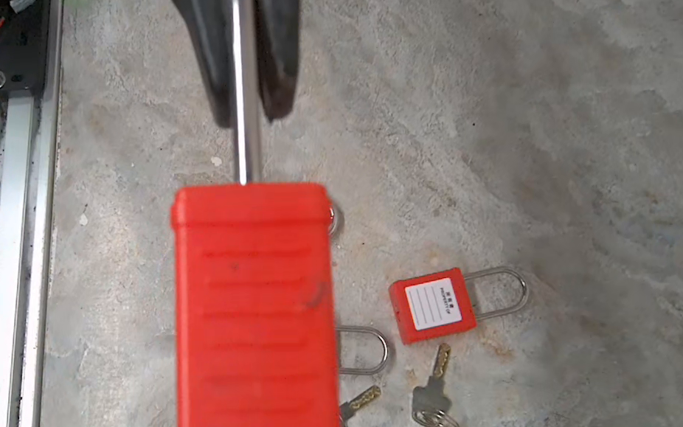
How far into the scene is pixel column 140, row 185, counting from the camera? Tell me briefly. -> 0.367 meters from the camera.
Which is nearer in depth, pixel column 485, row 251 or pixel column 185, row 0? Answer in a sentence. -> It looks like pixel column 185, row 0 is nearer.
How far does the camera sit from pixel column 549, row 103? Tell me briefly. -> Around 0.417 meters.
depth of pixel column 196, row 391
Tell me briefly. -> Around 0.060 meters.
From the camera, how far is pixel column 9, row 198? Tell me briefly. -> Around 0.352 meters.
